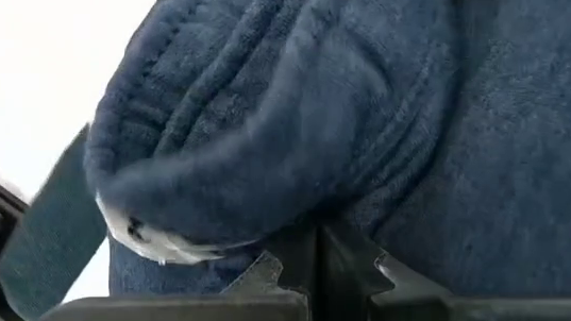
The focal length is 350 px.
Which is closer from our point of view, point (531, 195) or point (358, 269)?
point (358, 269)

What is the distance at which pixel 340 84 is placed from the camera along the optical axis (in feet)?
0.303

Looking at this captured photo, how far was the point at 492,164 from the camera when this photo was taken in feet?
0.325

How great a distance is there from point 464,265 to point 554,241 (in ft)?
0.083

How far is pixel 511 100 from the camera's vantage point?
0.101 metres

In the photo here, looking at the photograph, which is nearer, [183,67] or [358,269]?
[358,269]

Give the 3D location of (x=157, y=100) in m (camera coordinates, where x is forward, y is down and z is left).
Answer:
(0.097, -0.017, 0.036)

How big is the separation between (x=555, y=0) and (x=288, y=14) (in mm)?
77

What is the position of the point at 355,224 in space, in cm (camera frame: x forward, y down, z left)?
(9.7, 1.8, -2.0)

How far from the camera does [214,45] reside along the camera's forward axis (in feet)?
0.323

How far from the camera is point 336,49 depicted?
94 mm

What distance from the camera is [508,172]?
0.098 meters

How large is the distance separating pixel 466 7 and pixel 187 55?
0.088m

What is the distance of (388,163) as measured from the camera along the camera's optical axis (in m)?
0.099

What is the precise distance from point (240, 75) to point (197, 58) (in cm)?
1.4

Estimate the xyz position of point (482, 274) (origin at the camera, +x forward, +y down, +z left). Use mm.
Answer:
(98, 33, -56)

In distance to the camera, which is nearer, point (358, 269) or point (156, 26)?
point (358, 269)

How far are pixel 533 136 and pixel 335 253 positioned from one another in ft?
0.227

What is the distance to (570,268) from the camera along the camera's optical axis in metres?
0.095

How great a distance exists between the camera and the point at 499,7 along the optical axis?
0.106 meters

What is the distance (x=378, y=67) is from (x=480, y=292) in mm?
70
